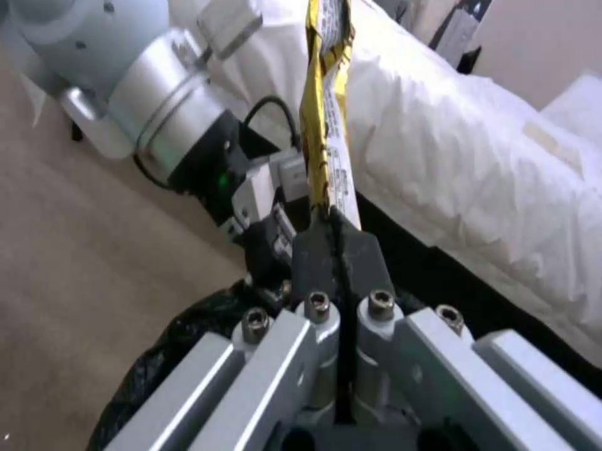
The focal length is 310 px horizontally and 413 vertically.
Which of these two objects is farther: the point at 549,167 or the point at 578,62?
the point at 578,62

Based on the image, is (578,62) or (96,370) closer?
(96,370)

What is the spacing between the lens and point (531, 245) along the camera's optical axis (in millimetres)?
642

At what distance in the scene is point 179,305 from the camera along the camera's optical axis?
2.394ft

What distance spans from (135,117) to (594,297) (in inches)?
34.41

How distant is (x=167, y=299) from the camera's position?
2.393 feet

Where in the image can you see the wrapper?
[327,106]

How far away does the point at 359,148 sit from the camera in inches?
25.04

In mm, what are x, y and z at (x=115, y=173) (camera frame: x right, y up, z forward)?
(-543, 114, 896)

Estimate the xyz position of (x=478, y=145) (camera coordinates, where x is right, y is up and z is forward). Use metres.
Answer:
(0.358, 0.121, 0.613)

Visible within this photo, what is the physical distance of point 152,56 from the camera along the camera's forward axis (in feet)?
0.770

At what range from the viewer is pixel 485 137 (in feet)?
2.027

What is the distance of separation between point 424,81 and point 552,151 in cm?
48.0

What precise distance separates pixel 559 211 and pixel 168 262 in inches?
35.34

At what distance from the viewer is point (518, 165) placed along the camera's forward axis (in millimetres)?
622

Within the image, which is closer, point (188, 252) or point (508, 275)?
point (508, 275)

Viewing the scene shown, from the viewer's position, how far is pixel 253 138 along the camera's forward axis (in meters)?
0.710

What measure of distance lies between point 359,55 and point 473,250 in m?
0.399
